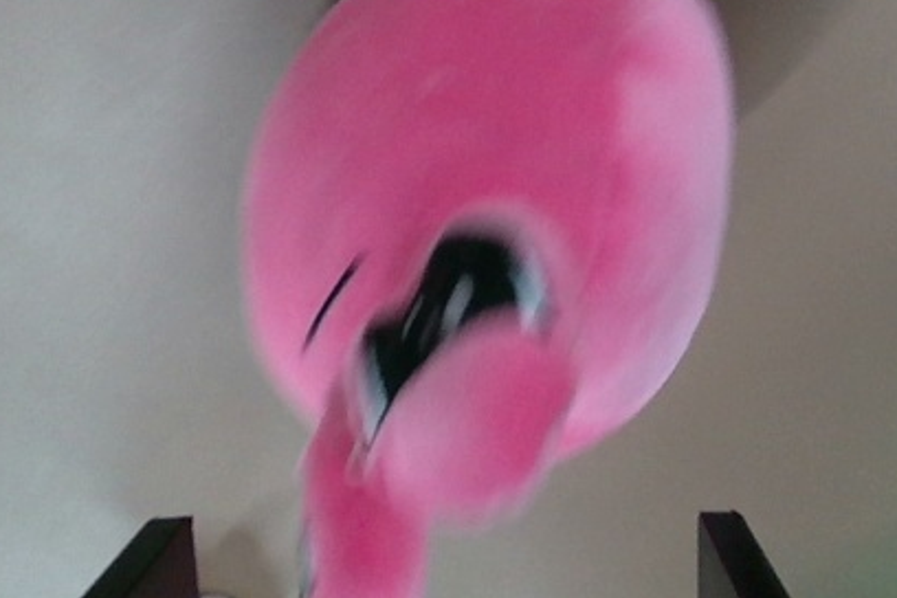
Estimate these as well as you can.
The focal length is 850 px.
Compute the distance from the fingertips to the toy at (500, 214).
6.5cm
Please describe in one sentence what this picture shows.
A pink plush toy with large black-and-white eyes hangs in front of a plain greyish-beige surface, with the dark tips of a gripper visible at the lower edge.
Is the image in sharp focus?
No, the image is noticeably blurry.
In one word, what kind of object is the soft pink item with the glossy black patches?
Toy
